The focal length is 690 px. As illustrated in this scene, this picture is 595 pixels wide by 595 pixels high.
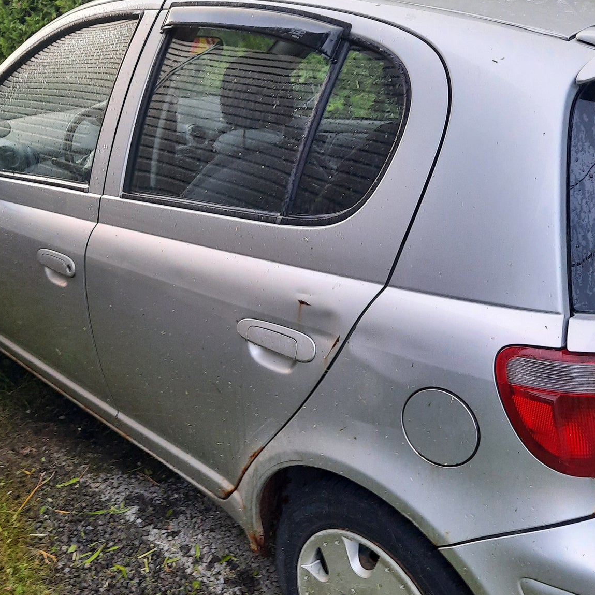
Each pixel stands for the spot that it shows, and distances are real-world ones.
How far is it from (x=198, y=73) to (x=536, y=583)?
1592mm

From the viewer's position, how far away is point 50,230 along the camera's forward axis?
7.69ft

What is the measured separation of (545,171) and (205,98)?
107cm

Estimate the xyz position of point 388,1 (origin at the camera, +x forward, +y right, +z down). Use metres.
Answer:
(1.68, 0.22, -0.71)

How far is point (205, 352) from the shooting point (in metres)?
1.86

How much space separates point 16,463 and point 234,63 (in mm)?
1897

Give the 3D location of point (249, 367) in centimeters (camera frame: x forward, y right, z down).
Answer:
(174, -12, 18)

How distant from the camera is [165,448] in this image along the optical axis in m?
2.18

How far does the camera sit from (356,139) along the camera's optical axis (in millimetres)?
1622

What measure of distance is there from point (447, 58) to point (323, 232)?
453 millimetres

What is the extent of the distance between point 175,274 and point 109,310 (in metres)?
0.37

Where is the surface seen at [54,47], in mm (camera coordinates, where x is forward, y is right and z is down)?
(2567, -907, -928)

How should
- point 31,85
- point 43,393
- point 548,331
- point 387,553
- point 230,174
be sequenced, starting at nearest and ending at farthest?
point 548,331 → point 387,553 → point 230,174 → point 31,85 → point 43,393

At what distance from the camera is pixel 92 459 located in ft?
9.40

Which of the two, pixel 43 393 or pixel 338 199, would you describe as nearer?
pixel 338 199

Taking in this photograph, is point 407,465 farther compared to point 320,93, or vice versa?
point 320,93

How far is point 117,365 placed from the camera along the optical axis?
7.28ft

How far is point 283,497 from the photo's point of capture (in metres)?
1.88

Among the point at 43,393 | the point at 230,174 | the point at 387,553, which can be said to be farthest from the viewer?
the point at 43,393

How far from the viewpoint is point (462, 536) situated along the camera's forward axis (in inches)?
53.8

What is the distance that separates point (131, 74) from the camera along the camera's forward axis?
2.17m

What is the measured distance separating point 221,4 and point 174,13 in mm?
197

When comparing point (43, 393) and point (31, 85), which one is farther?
point (43, 393)
